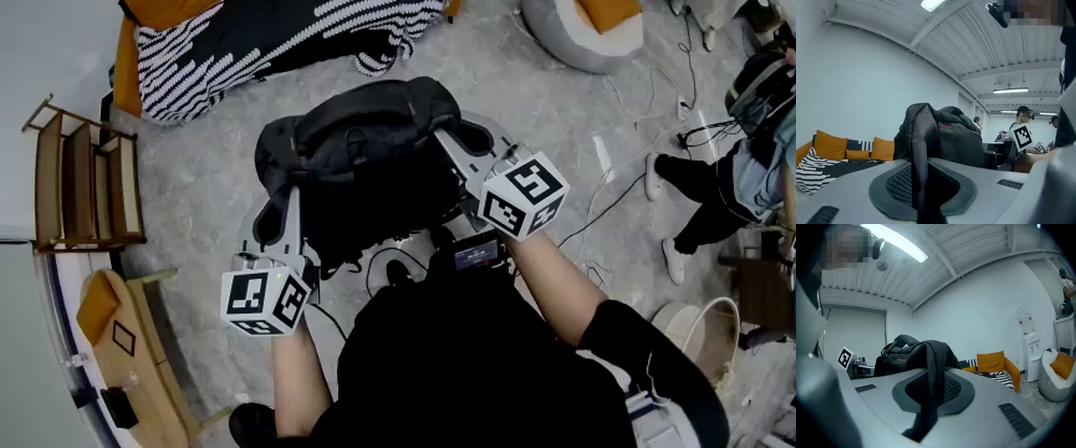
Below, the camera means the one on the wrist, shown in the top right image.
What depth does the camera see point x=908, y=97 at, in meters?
1.534 m

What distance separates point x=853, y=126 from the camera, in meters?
0.867 m

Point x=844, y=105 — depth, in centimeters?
76.6 cm

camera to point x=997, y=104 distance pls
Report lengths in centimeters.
416.9 cm

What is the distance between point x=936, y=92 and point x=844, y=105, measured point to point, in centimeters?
186.9 cm

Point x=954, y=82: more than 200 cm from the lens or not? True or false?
true

